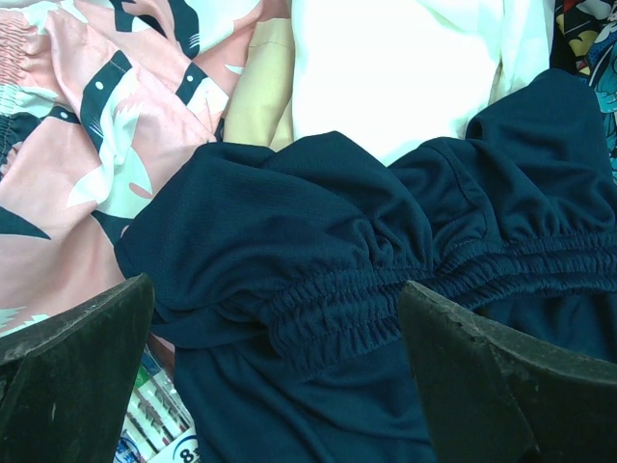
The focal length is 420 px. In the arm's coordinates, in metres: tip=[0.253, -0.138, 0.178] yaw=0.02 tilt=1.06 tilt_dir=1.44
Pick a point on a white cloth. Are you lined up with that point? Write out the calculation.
White cloth: pixel (401, 58)
Where the gripper would land, going straight down: (241, 290)
Gap right in the picture ≈ 0.117 m
Gap up in the picture ≈ 0.165 m
Picture right, in the arm's axes = (cos(yaw), sin(yaw)) = (cos(0.02), sin(0.02)) = (1.000, 0.020)
Picture up, in the arm's axes = (-sin(yaw), cos(yaw)) = (-0.020, 1.000)
Move = gap right × picture right + gap up × picture up = 0.117 × (1.000, 0.020) + 0.165 × (-0.020, 1.000) = (0.114, 0.167) m
Goal = tip + move = (0.253, -0.138) + (0.114, 0.167) = (0.367, 0.029) m
Distance to move = √(0.114² + 0.167²) = 0.202 m
Lined up (within 0.02 m)? 0.202 ≥ 0.02, so no
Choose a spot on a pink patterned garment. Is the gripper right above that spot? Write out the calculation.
Pink patterned garment: pixel (52, 100)
Where the gripper would land, going straight down: (241, 290)
Gap right in the picture ≈ -0.105 m
Gap up in the picture ≈ 0.109 m
Picture right, in the arm's axes = (cos(yaw), sin(yaw)) = (cos(0.02), sin(0.02)) = (1.000, 0.020)
Picture up, in the arm's axes = (-sin(yaw), cos(yaw)) = (-0.020, 1.000)
Move = gap right × picture right + gap up × picture up = -0.105 × (1.000, 0.020) + 0.109 × (-0.020, 1.000) = (-0.107, 0.107) m
Goal = tip + move = (0.253, -0.138) + (-0.107, 0.107) = (0.146, -0.031) m
Distance to move = √((-0.107)² + 0.107²) = 0.151 m
Lined up (within 0.02 m)? 0.151 ≥ 0.02, so no
